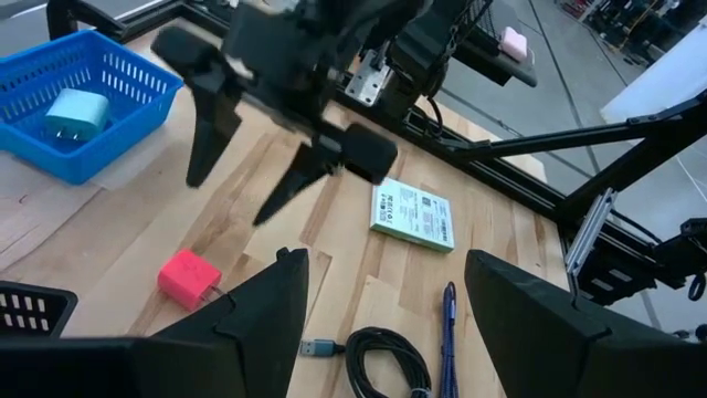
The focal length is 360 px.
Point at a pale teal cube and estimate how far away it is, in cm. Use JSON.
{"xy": [76, 111], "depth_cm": 33.8}
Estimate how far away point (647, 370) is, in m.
0.048
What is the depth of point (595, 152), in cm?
320.5
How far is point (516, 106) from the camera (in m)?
3.010
